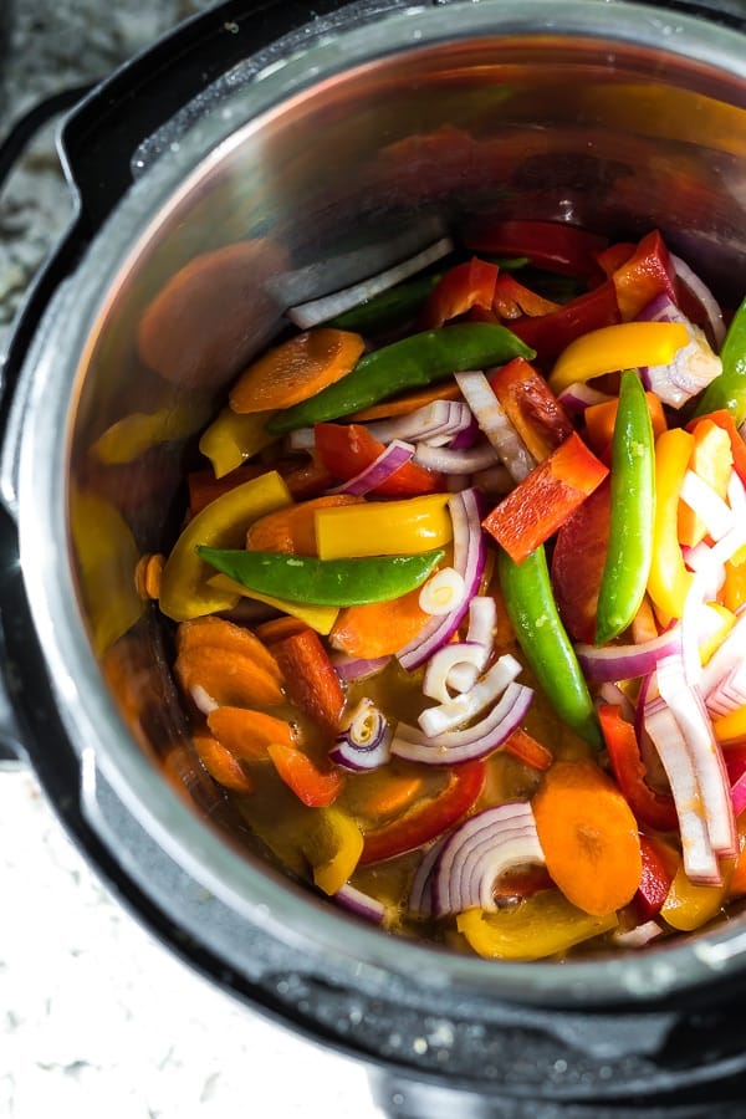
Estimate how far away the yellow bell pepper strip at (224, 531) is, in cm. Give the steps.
Opposite edges: (269, 471), (188, 620)
True size ≈ 4.8 cm
Size in the image = √((269 - 188)² + (620 - 471)²) = 170 px
Focal length ≈ 2130 px
Distance from the camera = focal length × true size / size in the image = 2130 × 4.8 / 170 = 60.1 cm
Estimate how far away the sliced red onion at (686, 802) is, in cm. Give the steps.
Opposite edges: (654, 698), (707, 885)
True size ≈ 5.4 cm
Size in the image = √((707 - 654)² + (885 - 698)²) = 194 px
Distance from the camera = focal length × true size / size in the image = 2130 × 5.4 / 194 = 59.3 cm
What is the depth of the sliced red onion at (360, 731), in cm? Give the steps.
Opposite edges: (378, 707), (341, 768)
True size ≈ 2.0 cm
Size in the image = √((378 - 341)² + (768 - 707)²) = 71 px
Distance from the camera = focal length × true size / size in the image = 2130 × 2.0 / 71 = 60.0 cm
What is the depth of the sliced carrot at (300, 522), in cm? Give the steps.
Opposite edges: (246, 534), (360, 501)
True size ≈ 3.3 cm
Size in the image = √((360 - 246)² + (534 - 501)²) = 119 px
Distance from the camera = focal length × true size / size in the image = 2130 × 3.3 / 119 = 59.1 cm
